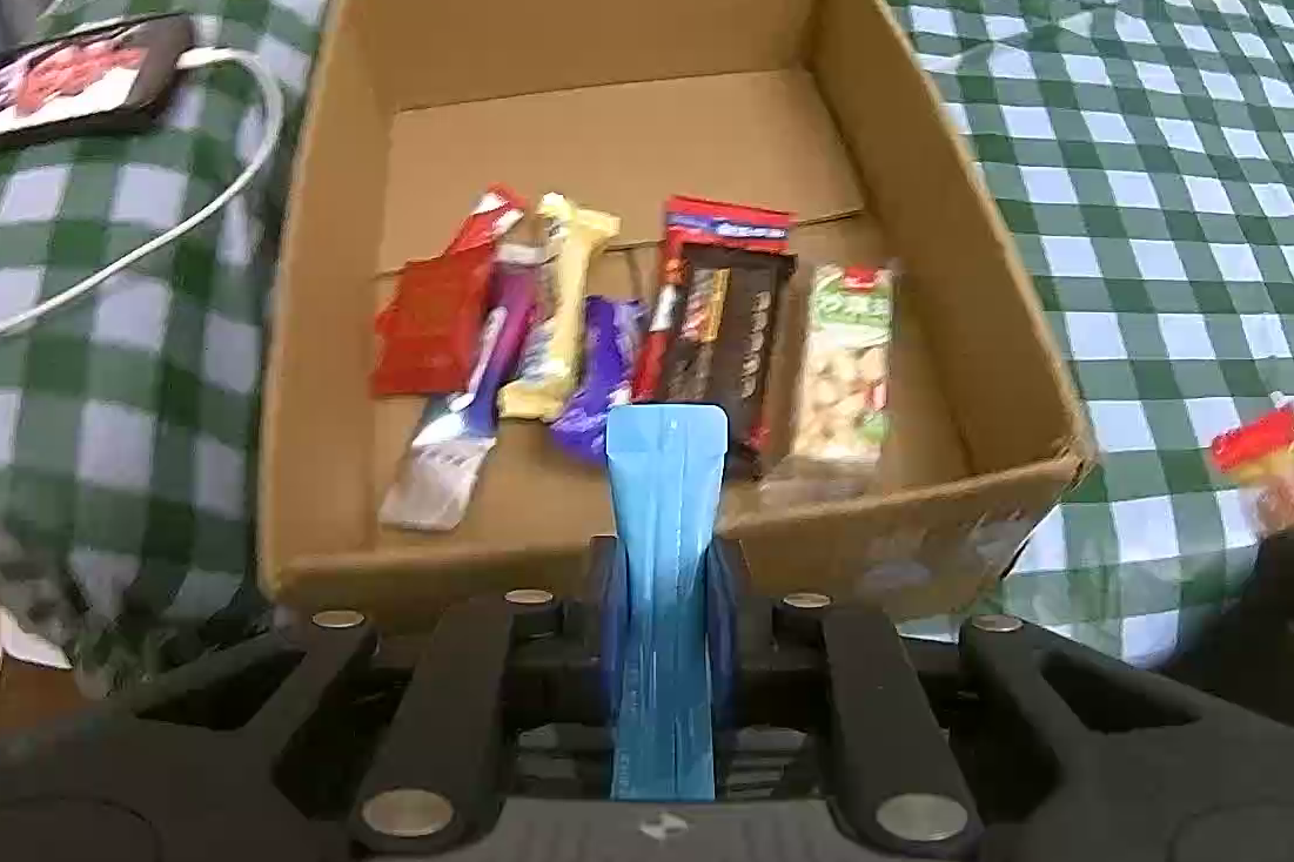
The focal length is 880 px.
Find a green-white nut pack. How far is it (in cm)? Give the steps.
Location: (849, 356)
Opposite edges: (799, 368), (889, 379)
Apparent span = √((889 − 799)² + (379 − 368)²) = 91 px
Actual span ≈ 3.9 cm
Depth = focal length × actual span / apparent span = 880 × 3.9 / 91 = 37.7 cm
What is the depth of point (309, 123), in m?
0.363
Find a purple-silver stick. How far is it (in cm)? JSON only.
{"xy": [473, 409], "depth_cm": 38.1}
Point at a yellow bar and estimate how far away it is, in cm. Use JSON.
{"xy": [557, 315], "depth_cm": 39.1}
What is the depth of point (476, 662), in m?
0.084
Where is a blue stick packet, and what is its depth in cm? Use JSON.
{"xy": [666, 573], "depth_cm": 14.1}
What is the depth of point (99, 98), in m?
0.327
